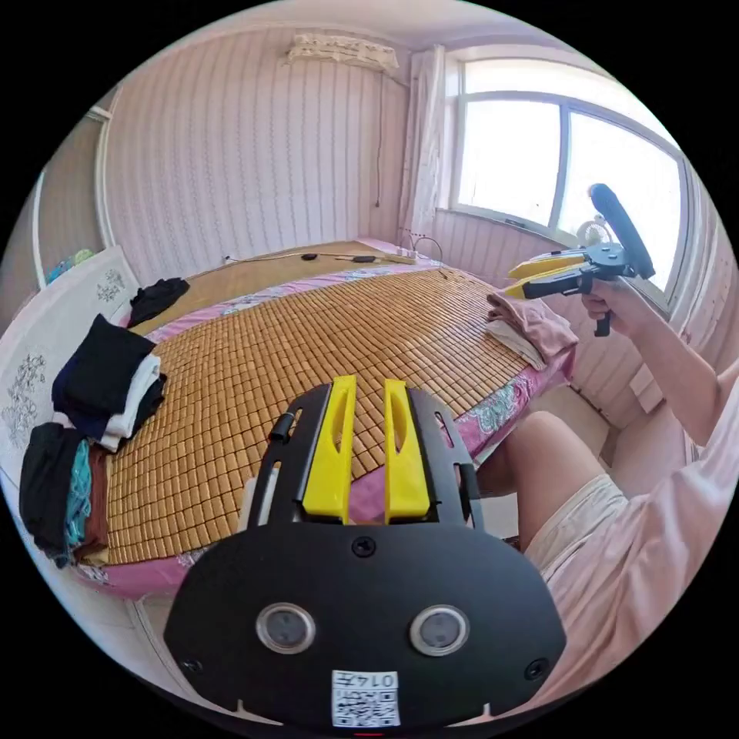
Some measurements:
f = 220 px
- The point at 302,229 and the point at 197,338: which is further from the camera? Answer in a sentence.
- Given the point at 302,229 and the point at 197,338, the farther one from the lens is the point at 302,229.
- The point at 382,245 and the point at 344,357: which is further from the camera? Answer in a sentence.
- Given the point at 382,245 and the point at 344,357, the farther one from the lens is the point at 382,245.
- The point at 544,236 and the point at 262,439: which is further from the camera? Answer in a sentence.
- Given the point at 544,236 and the point at 262,439, the farther one from the lens is the point at 544,236.
- How far would I have to move to get from the point at 262,439 to the point at 302,229 in a straight line? Answer in a sentence.
- The point at 262,439 and the point at 302,229 are 2.223 metres apart.
- how far the point at 197,338 from the point at 544,236
Answer in a sentence.
- Measured in 3D, the distance from the point at 197,338 to the point at 544,236 is 2.384 metres.
- please estimate depth for the point at 480,443
Answer in a sentence.
- The point at 480,443 sits 0.495 metres from the camera.
